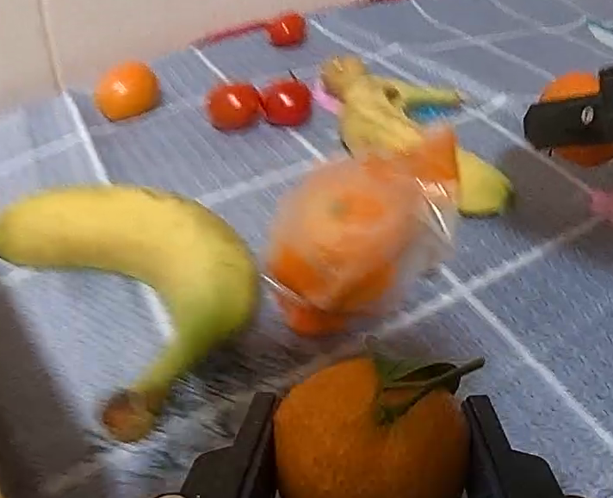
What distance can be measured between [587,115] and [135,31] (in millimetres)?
361

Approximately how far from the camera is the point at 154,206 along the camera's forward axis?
0.188m

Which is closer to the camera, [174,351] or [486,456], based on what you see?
[486,456]

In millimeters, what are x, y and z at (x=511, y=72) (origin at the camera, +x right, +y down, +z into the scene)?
(148, -132, 354)

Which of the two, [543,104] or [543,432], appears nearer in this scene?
[543,432]

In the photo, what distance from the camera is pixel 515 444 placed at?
0.144 meters

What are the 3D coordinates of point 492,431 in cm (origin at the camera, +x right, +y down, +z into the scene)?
(3.6, 3.6, 9.6)

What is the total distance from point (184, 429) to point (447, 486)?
90 mm

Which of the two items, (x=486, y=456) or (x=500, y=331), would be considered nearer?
(x=486, y=456)

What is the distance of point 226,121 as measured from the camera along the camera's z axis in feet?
0.929

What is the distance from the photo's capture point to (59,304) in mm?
195

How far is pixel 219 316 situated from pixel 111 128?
0.613 ft

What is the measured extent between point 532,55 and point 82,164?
34.5cm

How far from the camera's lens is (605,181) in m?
0.247

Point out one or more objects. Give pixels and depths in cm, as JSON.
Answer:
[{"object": "blue checked cloth", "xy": [588, 322], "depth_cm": 17.7}]

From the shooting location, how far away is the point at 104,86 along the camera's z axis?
293 millimetres

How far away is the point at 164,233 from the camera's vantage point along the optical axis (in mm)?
183

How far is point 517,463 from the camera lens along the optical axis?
0.279 feet
